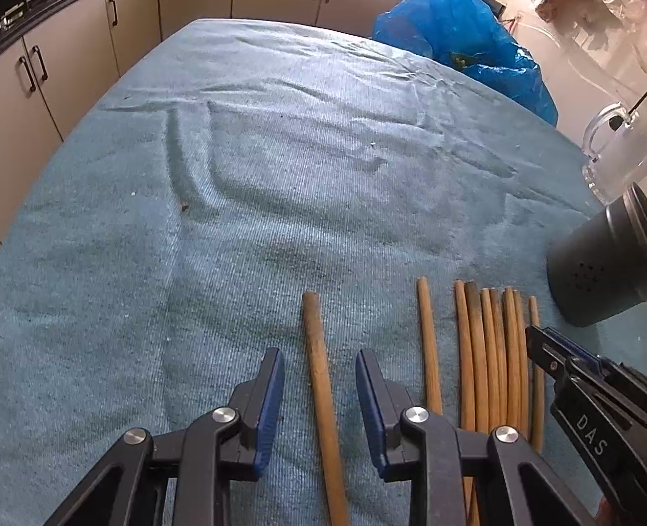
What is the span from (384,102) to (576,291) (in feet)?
0.722

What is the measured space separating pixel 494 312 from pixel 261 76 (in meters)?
0.255

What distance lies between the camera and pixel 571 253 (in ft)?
0.544

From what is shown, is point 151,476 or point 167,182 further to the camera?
point 167,182

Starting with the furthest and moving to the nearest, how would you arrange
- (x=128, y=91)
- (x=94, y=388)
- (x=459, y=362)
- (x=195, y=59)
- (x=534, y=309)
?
(x=195, y=59), (x=128, y=91), (x=534, y=309), (x=459, y=362), (x=94, y=388)

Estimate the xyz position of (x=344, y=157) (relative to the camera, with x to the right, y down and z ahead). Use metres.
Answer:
(0.014, -0.070, 0.190)

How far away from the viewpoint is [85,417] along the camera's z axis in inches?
3.57

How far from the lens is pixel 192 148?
0.555 feet

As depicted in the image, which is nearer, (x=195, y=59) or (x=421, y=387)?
(x=421, y=387)

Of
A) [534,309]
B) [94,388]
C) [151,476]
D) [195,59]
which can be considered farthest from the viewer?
[195,59]

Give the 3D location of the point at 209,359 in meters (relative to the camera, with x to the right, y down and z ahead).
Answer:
(-0.049, 0.041, 0.118)

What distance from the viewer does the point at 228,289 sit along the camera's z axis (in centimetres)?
13.5

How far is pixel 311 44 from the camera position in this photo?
27.3cm

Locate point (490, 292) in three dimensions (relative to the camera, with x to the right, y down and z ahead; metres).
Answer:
(0.103, 0.017, 0.164)

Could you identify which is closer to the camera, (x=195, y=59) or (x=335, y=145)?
(x=335, y=145)

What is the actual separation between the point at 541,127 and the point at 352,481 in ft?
1.614

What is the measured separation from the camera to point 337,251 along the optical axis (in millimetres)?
156

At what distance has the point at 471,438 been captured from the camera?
6.3 cm

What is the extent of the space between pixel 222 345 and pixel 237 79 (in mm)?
217

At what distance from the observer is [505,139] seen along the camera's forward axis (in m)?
0.268

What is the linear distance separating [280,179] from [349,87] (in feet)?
0.452

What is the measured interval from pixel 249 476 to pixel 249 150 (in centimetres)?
17.3

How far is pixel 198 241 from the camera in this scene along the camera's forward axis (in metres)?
0.142
